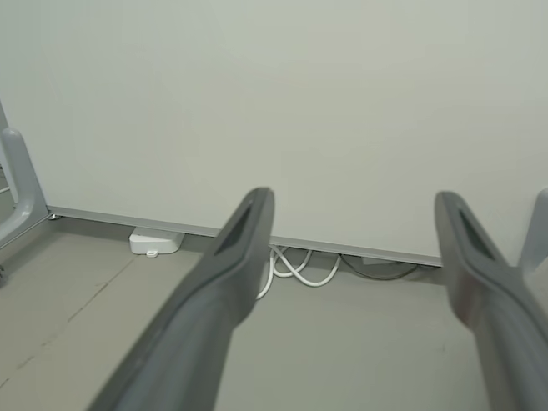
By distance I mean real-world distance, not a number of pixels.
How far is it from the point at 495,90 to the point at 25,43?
0.748 m

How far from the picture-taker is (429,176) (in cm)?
61.5

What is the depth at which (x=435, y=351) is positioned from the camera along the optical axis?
62.2cm

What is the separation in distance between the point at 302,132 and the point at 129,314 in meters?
0.422

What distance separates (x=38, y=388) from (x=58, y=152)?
41.0 centimetres

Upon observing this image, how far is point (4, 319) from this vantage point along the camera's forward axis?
77.0 cm

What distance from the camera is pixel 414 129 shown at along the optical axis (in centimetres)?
58.5

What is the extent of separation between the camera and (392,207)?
2.186 ft

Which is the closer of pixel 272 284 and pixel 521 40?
pixel 521 40

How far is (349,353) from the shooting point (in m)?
0.642

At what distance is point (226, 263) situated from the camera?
0.085m

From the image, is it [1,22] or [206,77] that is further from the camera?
[1,22]

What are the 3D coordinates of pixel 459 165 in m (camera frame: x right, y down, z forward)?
(0.282, -0.061, 0.590)

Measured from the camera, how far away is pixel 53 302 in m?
0.795

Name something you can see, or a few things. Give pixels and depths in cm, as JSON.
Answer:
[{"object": "large flat white partition panel", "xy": [295, 50], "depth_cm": 58.4}]

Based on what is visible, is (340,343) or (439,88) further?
(340,343)

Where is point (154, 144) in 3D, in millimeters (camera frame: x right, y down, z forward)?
(-203, -107, 755)

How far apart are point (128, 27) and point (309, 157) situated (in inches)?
13.21
